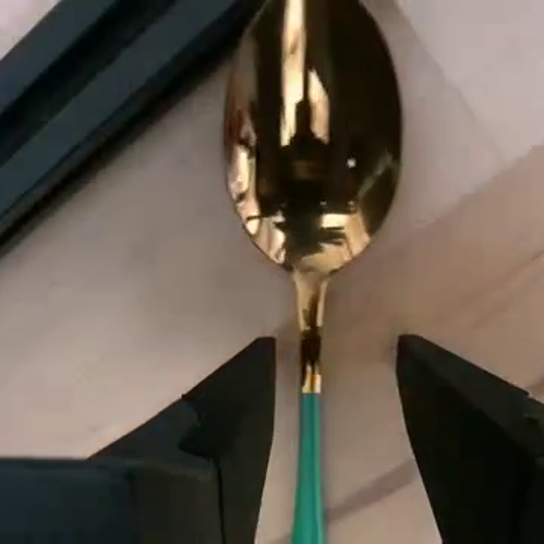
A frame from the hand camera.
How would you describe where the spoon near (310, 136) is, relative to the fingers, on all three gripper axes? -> 0.7 centimetres to the left, 4.9 centimetres up and 0.4 centimetres back
